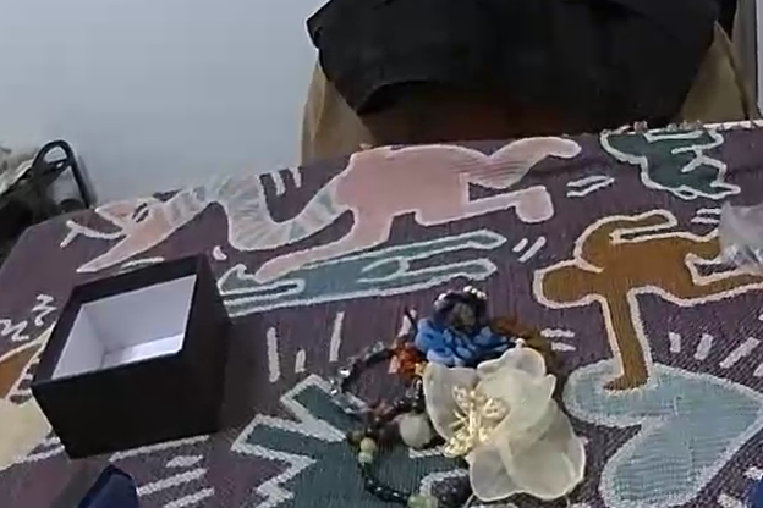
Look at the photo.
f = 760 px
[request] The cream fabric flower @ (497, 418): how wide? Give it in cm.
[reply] Approx. 6.1 centimetres
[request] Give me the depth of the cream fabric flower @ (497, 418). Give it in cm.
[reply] Approx. 37.1 centimetres
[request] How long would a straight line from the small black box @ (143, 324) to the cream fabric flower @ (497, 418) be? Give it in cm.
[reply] Approx. 27.8 centimetres
